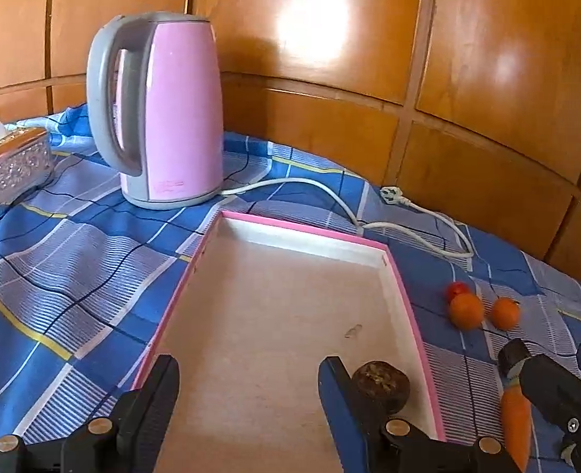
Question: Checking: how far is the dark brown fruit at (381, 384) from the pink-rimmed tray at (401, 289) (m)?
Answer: 0.109

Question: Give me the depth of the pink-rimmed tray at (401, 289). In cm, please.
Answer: 28.2

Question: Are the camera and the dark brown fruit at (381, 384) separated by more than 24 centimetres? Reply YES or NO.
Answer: NO.

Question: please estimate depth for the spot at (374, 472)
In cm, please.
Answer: 5.9

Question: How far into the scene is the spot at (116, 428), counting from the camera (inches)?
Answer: 2.5

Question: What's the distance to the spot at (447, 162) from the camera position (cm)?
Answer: 49.5

